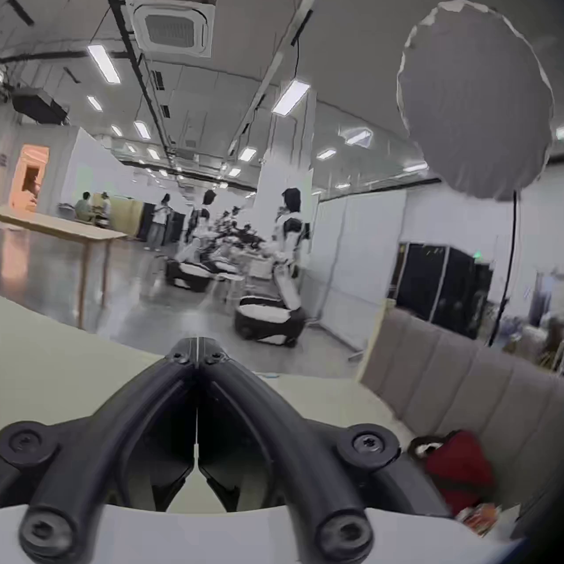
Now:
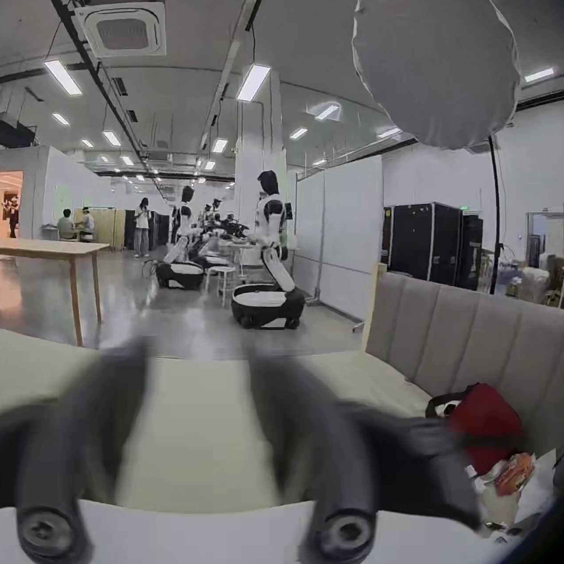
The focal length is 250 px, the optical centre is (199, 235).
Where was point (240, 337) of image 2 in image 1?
[237, 346]
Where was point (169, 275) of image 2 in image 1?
[178, 273]
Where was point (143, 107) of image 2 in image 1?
[178, 105]
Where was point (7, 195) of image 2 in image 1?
[30, 169]
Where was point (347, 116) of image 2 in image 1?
[377, 144]
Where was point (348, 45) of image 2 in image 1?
[392, 78]
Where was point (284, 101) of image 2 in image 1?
[318, 120]
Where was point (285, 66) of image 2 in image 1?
[324, 86]
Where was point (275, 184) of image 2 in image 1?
[298, 202]
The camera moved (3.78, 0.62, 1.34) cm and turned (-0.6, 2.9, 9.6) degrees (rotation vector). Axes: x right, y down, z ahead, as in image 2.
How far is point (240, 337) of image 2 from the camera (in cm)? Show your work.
Match in image 1: (237, 346)
Lens distortion: too large to triangulate
Depth by eye ≈ 209.2 cm
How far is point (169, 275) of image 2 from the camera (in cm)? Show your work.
Match in image 1: (178, 273)
Lens distortion: small
Without the rotation = (178, 273) rotated by (0.6, -2.9, -9.6) degrees = (172, 275)
Disparity in x = 172 - 169 = 3 px, too small to triangulate
Depth by eye ≈ 360.9 cm
